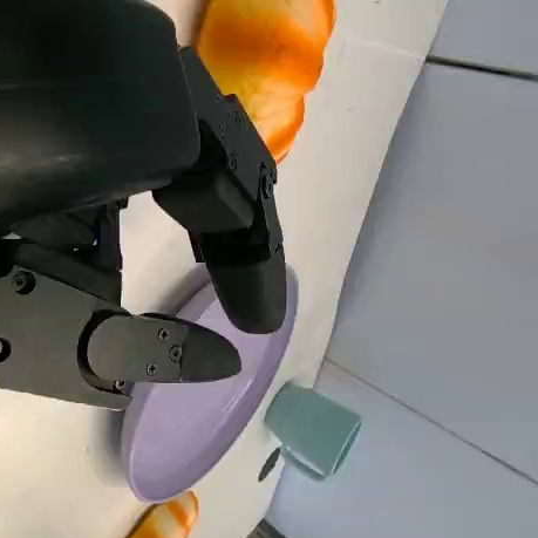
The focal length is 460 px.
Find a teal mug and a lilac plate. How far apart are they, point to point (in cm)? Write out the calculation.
Teal mug: pixel (312, 433), depth ≈ 50.3 cm
Lilac plate: pixel (201, 410), depth ≈ 37.3 cm
Offset across the image ≈ 13.4 cm
Depth offset = 50.3 − 37.3 = 13.0 cm
Straight-line distance = √(offset across the image² + depth offset²) = √(13.4² + 13.0²) = 18.7 cm
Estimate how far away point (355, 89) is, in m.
0.363
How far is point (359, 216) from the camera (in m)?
0.507
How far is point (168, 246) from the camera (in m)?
0.260
